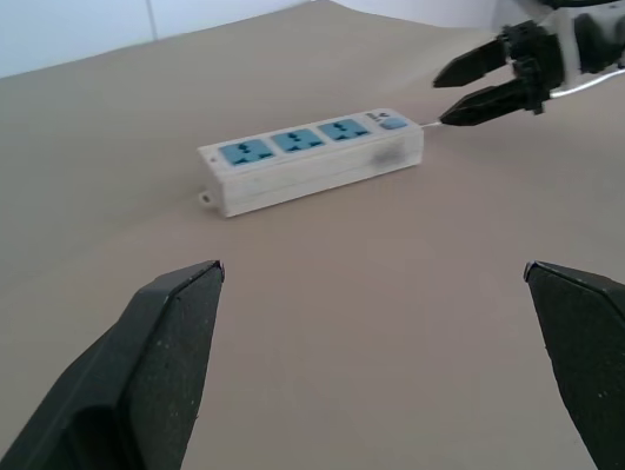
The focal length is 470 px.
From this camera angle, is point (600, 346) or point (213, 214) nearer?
point (600, 346)

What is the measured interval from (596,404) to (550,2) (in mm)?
388

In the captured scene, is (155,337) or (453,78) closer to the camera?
(155,337)

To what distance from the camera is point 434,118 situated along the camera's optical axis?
47.5 cm

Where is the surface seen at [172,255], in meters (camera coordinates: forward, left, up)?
(0.308, 0.091, -0.013)

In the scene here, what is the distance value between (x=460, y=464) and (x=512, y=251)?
15.9 cm

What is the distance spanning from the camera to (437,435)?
0.661 feet

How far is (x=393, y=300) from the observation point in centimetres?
27.0

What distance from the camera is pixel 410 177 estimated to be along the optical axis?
385 millimetres

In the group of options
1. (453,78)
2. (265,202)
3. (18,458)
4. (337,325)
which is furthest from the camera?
(453,78)

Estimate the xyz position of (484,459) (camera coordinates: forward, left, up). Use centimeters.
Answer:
(19.2, -7.3, -9.5)

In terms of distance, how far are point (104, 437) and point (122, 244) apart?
27.9 cm

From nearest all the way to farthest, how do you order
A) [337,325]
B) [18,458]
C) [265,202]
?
1. [18,458]
2. [337,325]
3. [265,202]

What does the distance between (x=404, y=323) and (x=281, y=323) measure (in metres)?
0.07

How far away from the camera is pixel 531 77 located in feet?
1.25

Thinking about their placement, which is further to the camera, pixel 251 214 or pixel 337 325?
pixel 251 214

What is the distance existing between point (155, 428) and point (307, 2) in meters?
0.99

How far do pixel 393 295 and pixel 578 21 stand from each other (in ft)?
0.91

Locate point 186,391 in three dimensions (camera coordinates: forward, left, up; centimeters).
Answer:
(8.0, 2.2, -2.7)

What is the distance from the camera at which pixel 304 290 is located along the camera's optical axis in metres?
0.28

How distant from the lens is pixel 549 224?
0.33m

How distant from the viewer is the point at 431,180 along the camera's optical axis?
0.38 metres

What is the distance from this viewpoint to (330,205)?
1.152 ft
